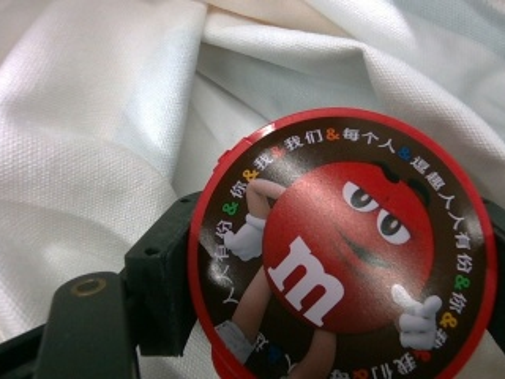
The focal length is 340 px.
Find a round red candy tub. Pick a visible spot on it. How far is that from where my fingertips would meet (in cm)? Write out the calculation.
Where the fingertips would meet: at (327, 209), depth ≈ 11.2 cm
Round red candy tub: at (338, 243), depth ≈ 7.3 cm
Forward = object depth - fingertip depth = 7.3 - 11.2 = -3.9 cm
Right of the fingertips ≈ -0.1 cm
Down from the fingertips ≈ 0.5 cm
Straight-line distance = sqrt(forward^2 + right^2 + down^2) = sqrt((-3.9)^2 + (-0.1)^2 + 0.5^2) = 3.9 cm
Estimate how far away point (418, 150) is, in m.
0.08
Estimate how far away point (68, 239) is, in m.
0.10
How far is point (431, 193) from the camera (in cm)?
7.4
